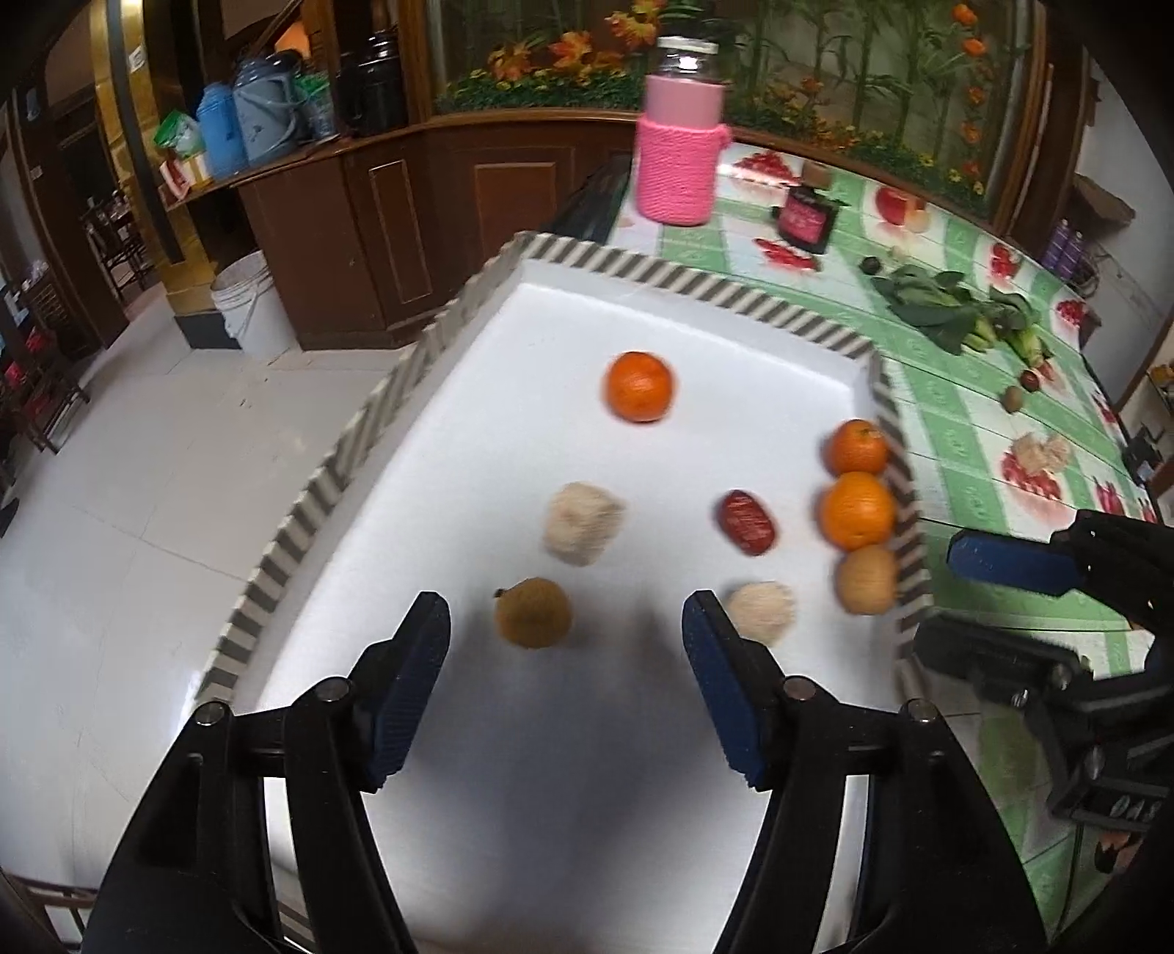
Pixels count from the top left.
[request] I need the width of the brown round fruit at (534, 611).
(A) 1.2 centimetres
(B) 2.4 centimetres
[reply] B
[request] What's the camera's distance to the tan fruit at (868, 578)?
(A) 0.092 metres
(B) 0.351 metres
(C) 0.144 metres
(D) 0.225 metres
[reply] C
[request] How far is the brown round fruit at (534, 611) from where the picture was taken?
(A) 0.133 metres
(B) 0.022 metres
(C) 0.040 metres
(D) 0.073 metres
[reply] A
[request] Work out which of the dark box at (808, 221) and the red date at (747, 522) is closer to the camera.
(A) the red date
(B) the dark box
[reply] A
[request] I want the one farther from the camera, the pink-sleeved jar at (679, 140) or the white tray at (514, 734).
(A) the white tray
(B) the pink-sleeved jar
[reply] B
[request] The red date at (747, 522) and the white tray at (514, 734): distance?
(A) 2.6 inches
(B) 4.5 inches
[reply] B
